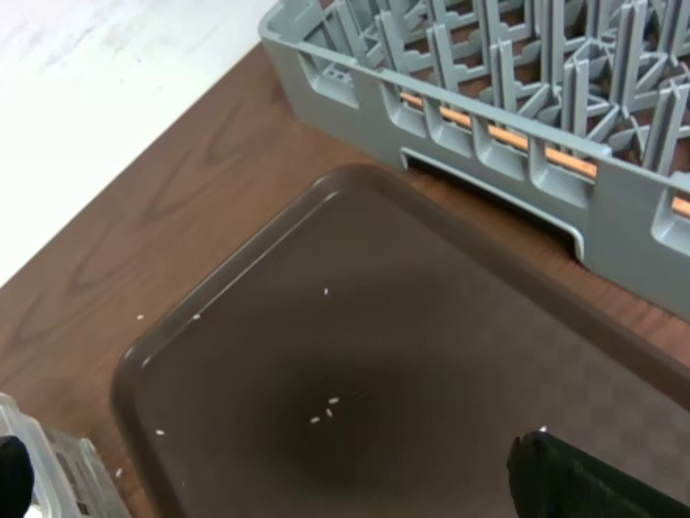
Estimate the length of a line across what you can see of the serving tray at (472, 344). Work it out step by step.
Physical size ≈ 39.0 cm
Edges: (120, 363), (678, 363)
Size in the image = 678 − 120 = 558 px
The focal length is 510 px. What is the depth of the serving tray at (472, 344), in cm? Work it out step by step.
Distance from the camera = focal length × physical size / size in the image = 510 × 39.0 / 558 = 35.6 cm
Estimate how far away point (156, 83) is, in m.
0.58
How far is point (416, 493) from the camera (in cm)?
30.2
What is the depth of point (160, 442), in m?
0.40
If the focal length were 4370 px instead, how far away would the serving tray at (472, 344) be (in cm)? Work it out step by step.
Distance from the camera = focal length × physical size / size in the image = 4370 × 39.0 / 558 = 305.4 cm
